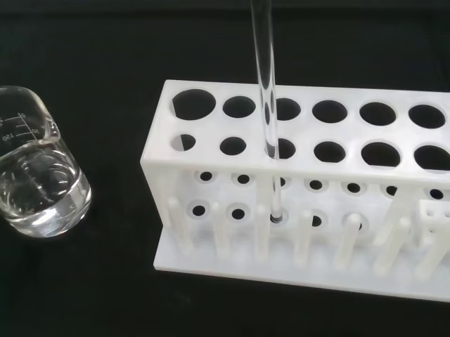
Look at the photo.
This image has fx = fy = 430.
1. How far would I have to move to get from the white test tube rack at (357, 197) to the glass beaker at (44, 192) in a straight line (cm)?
22.9 centimeters.
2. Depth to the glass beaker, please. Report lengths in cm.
30.9 centimeters.
